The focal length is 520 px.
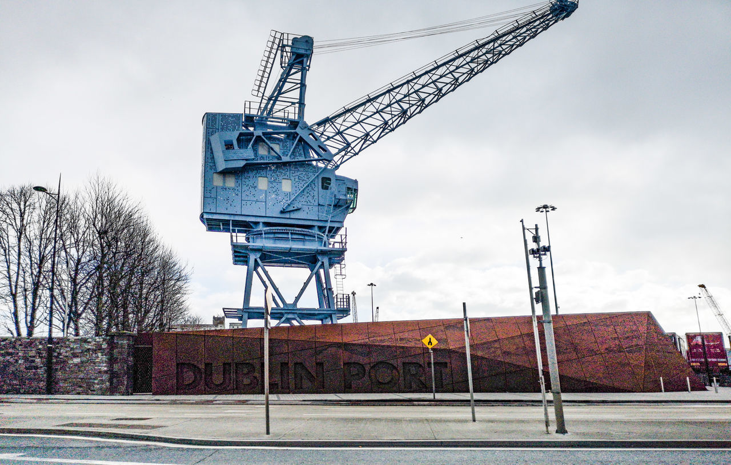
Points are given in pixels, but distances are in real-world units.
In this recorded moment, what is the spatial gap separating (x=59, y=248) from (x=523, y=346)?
29.1 m

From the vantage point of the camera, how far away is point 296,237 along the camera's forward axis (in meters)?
34.4

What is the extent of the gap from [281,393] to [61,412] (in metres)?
11.1

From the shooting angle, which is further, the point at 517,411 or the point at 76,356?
the point at 76,356

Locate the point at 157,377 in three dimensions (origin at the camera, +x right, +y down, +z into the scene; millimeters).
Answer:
(-10209, 7120, 25688)

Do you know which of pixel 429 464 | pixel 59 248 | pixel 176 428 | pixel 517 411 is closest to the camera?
pixel 429 464

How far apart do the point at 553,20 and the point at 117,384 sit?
3912cm

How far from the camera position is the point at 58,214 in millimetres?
31312

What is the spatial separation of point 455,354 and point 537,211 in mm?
25184

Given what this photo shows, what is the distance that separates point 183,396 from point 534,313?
18.1 metres

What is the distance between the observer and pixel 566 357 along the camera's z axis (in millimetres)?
24688

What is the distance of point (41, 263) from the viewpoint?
32.9 metres

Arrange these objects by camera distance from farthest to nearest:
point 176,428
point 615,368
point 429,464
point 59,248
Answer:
point 59,248
point 615,368
point 176,428
point 429,464

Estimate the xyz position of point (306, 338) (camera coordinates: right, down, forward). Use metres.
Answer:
(-2.96, 5.31, 26.19)

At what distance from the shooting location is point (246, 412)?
16.6 m

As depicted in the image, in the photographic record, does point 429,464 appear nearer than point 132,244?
Yes

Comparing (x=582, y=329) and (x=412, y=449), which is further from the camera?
(x=582, y=329)

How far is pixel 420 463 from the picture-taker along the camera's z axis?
312 inches

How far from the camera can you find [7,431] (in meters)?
11.3

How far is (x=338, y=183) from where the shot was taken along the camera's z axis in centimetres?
3597

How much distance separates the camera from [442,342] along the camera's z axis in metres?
25.6

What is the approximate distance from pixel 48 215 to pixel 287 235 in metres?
15.5

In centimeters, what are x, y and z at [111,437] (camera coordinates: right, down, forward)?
(-516, 418, 1062)
